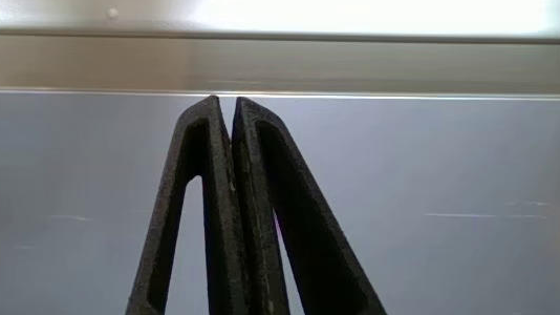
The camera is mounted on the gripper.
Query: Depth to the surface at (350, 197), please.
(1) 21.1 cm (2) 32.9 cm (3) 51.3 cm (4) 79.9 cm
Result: 3
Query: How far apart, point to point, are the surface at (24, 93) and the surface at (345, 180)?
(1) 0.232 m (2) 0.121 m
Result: 1
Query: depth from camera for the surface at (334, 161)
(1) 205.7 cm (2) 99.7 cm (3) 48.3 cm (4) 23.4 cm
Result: 3
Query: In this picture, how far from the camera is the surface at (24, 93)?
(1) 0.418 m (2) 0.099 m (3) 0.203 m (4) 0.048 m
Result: 1
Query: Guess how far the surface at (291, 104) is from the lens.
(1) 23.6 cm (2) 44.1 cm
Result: 2
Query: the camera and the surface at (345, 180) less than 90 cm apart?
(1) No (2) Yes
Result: 2
